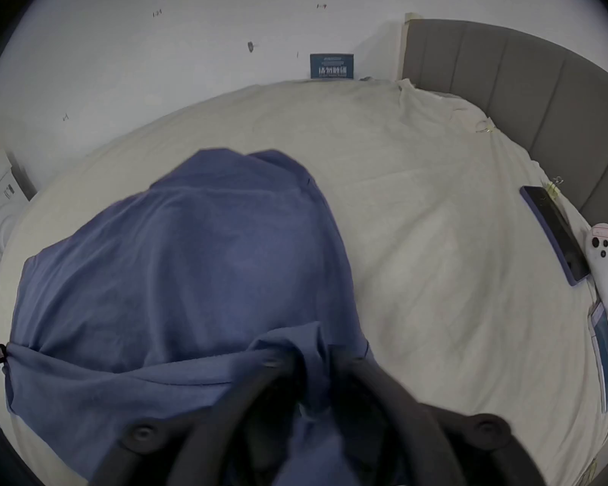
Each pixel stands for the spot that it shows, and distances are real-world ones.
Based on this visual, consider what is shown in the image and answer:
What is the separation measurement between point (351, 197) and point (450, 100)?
0.469 meters

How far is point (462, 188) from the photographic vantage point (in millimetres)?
204

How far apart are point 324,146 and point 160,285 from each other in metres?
0.250

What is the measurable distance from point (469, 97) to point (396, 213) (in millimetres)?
507

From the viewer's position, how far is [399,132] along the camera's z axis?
0.958 feet

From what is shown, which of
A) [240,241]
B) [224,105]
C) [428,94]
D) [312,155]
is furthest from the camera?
[224,105]

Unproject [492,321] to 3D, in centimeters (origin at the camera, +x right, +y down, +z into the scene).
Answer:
(14.9, 6.1, 11.9)

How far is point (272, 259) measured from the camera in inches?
6.39

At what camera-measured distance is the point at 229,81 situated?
668 mm

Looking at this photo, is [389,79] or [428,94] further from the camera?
[389,79]

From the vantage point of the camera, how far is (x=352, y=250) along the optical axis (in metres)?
0.170

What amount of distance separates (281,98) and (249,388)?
0.591 m

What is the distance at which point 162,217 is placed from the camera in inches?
6.70

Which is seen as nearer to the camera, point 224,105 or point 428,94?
point 428,94

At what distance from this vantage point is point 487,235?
164 millimetres

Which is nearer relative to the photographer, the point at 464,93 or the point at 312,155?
the point at 312,155

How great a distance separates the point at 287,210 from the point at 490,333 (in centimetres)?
20.0

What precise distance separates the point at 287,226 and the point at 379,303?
95 mm

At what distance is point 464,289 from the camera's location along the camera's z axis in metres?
0.138

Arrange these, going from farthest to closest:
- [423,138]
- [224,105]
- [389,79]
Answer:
[389,79], [224,105], [423,138]

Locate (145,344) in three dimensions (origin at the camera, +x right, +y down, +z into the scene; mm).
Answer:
(-127, 78, 129)

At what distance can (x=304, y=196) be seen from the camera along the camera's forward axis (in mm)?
199

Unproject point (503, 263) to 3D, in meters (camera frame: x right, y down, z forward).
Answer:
(0.189, 0.017, 0.145)
